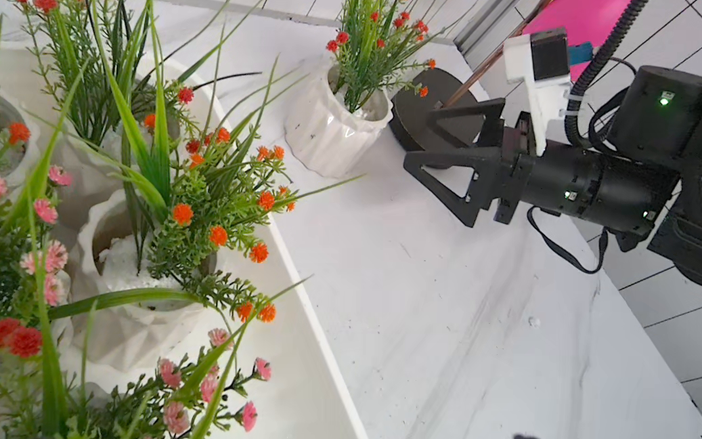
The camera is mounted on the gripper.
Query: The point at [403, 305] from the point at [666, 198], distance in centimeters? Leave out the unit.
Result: 22.5
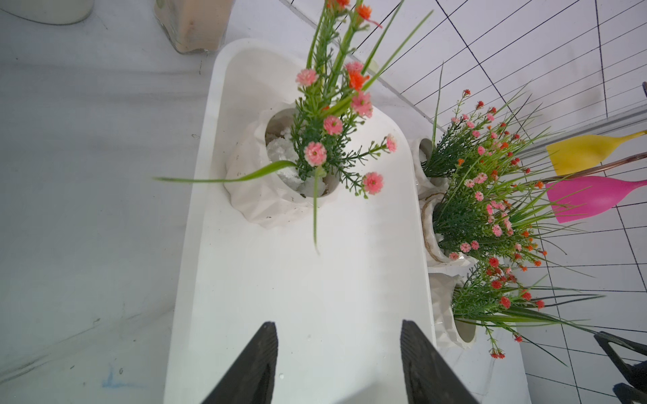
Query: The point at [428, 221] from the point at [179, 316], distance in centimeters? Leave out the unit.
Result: 27.0
